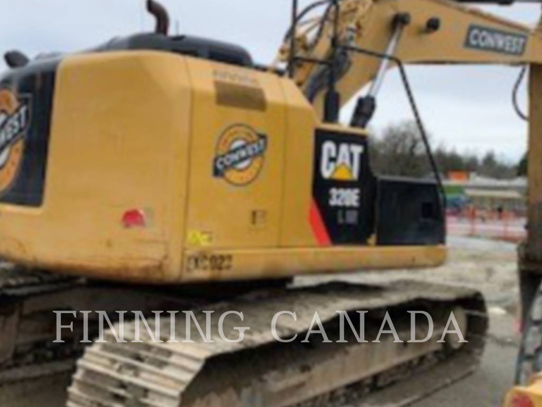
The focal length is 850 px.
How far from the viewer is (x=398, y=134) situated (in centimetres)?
907

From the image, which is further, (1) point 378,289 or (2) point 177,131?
(1) point 378,289

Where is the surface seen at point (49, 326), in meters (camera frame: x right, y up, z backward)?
(-1.71, -0.95, -6.53)

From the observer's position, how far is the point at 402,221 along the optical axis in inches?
244

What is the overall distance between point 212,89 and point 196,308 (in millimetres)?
1527

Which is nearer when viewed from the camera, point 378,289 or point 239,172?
point 239,172

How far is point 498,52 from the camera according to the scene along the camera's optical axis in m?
7.57

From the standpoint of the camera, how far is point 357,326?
6.01m

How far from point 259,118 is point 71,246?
4.46ft

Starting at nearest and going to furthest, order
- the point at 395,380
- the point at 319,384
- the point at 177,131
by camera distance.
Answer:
the point at 177,131, the point at 319,384, the point at 395,380

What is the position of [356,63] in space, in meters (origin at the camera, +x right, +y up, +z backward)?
(0.64, 1.05, -6.36)

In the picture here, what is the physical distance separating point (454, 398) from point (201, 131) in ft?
10.2

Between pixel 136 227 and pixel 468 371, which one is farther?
pixel 468 371

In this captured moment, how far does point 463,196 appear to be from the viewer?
4590cm

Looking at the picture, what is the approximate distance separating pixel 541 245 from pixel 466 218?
1091 inches

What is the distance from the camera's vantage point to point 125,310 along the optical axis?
6.46 m

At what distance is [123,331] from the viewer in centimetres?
470

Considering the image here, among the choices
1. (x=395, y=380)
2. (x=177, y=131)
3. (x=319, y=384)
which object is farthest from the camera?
(x=395, y=380)

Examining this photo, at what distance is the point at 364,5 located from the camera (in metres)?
6.53

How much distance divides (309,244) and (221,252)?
2.61 ft

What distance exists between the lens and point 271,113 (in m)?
5.22

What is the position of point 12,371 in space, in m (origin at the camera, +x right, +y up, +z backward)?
(-1.92, -1.25, -6.31)

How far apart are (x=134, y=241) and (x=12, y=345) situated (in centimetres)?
212
